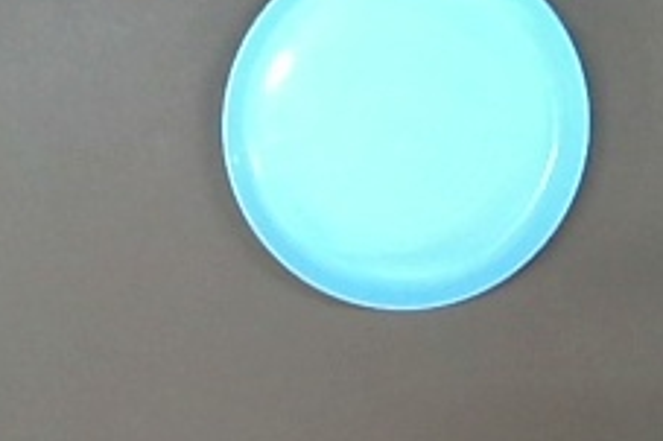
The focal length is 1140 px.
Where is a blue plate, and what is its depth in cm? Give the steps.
Location: (407, 124)
Opposite edges: (223, 124), (588, 124)
Span in pixels = 588 - 223 = 365 px
Actual span: about 18.5 cm
Distance = focal length * actual span / span in pixels = 1140 * 18.5 / 365 = 57.8 cm
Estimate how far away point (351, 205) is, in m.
0.59
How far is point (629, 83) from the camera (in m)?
0.58
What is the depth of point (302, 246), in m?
0.59
